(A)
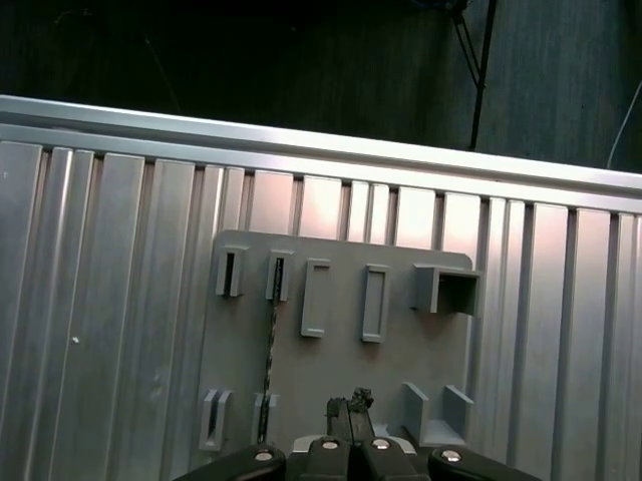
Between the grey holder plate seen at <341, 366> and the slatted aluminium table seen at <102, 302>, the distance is 19.3 cm.
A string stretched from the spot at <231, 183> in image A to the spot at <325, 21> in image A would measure 106.5 cm.
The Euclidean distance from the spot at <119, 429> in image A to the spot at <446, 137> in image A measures 113.4 cm.
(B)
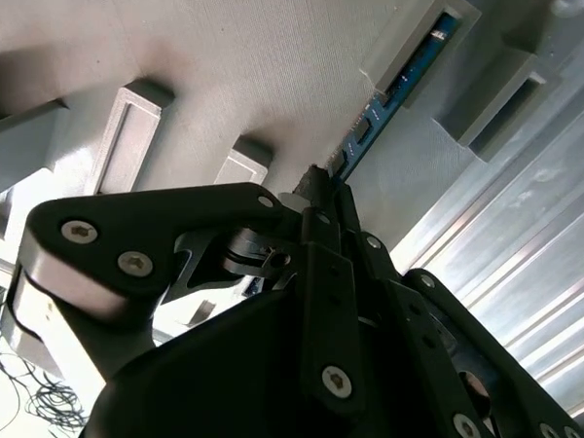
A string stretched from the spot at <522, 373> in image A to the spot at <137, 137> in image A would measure 37.1 cm.
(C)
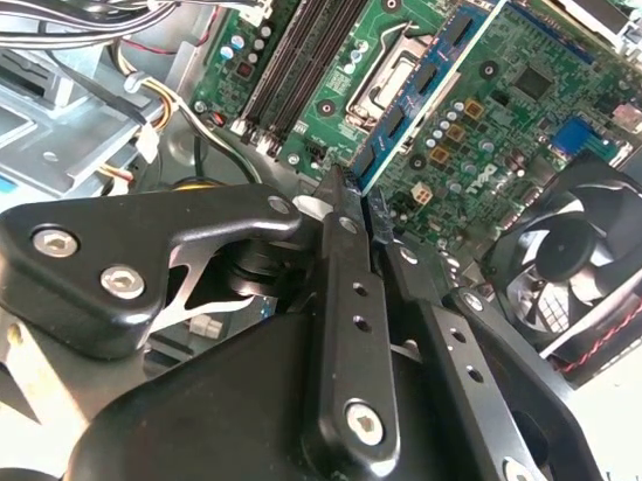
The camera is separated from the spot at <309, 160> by 32.8 cm.
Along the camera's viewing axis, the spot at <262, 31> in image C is 27.1 cm out.
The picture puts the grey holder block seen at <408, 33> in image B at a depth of 12.5 cm.
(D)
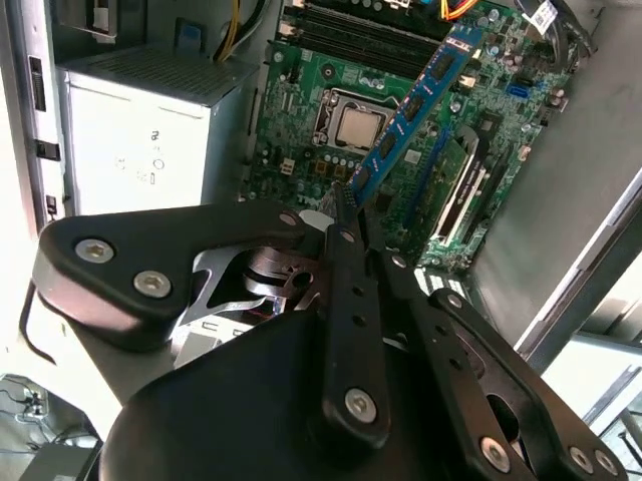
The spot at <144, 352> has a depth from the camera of 7.5 cm.
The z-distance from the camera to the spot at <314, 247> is 12.4 cm.
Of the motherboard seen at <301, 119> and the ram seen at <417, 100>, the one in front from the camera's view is the ram.
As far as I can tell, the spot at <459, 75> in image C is 28.8 cm from the camera.
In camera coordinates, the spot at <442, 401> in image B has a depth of 7.0 cm.
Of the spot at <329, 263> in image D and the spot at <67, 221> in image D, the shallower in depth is the spot at <67, 221> in image D.
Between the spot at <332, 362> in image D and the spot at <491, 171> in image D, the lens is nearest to the spot at <332, 362> in image D.
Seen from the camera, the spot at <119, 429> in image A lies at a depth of 30.3 cm.
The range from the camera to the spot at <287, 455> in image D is 6.0 cm.
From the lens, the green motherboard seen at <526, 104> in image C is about 30.1 cm away.
